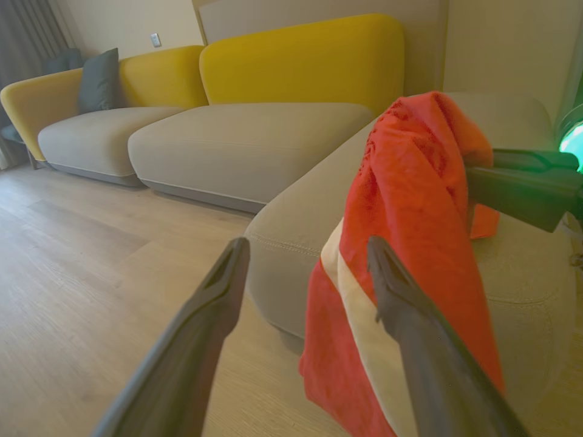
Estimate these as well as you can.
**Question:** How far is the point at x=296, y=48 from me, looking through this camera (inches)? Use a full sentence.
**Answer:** The point at x=296, y=48 appears at a camera distance of 55.6in.

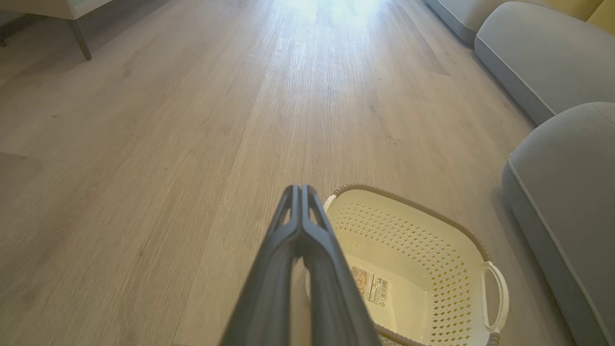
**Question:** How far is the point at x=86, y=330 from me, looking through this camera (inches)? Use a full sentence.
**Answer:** The point at x=86, y=330 appears at a camera distance of 15.9in.

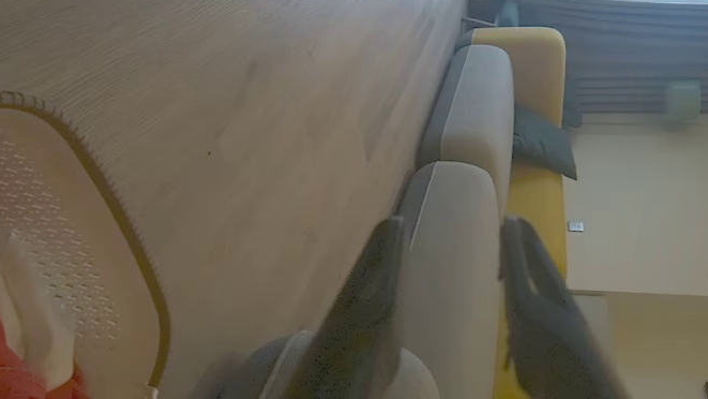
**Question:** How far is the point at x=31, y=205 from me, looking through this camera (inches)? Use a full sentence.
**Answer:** The point at x=31, y=205 appears at a camera distance of 19.6in.

